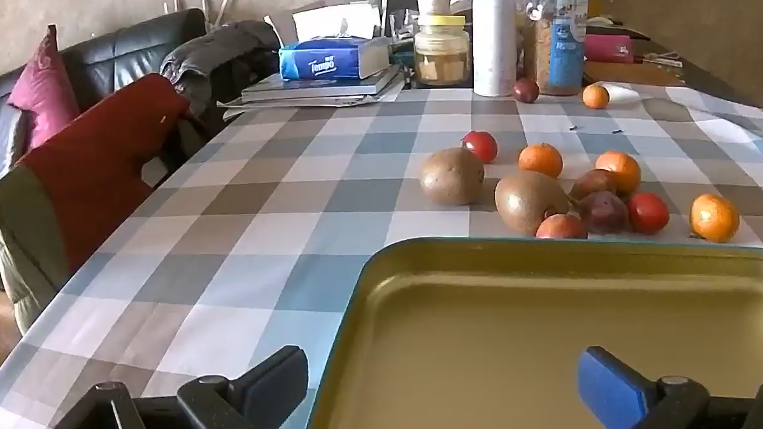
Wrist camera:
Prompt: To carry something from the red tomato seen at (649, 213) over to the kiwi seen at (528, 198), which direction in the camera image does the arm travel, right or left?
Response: left

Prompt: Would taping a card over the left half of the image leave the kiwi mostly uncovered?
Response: yes

